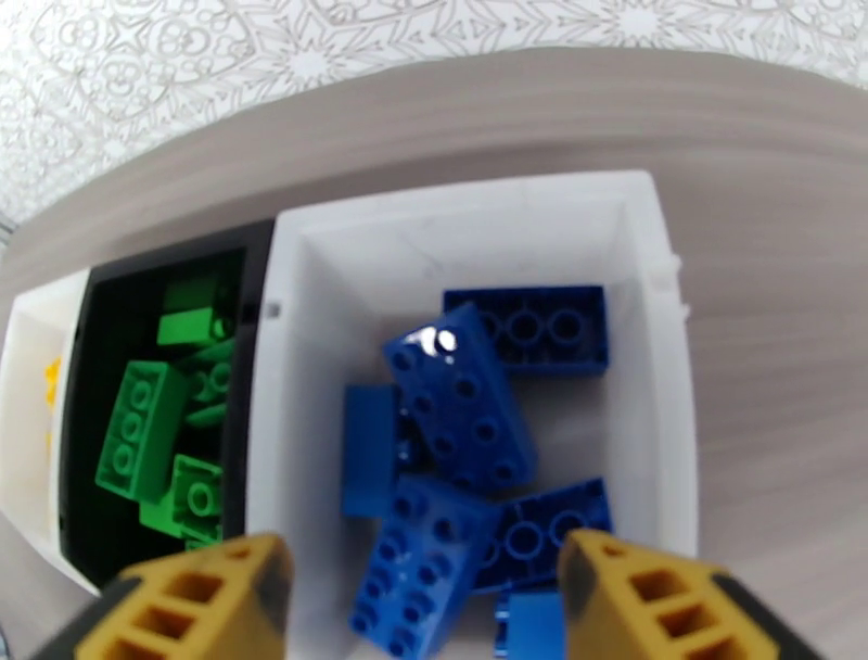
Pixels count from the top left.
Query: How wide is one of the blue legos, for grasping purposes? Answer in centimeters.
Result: 3.5 cm
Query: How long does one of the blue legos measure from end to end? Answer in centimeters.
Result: 6.2 cm
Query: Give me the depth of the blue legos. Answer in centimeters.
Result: 14.7 cm
